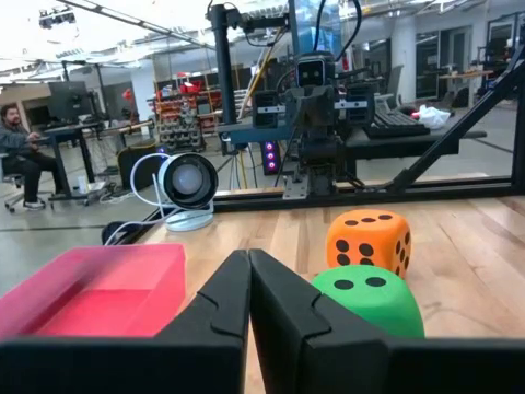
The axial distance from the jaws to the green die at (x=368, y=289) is 156 mm.
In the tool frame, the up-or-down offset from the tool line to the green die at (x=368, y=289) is 115 mm down.
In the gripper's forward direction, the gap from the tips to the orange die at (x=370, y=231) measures 270 mm.
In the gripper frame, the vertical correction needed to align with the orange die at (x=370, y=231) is 115 mm down.
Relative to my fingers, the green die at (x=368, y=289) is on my right.
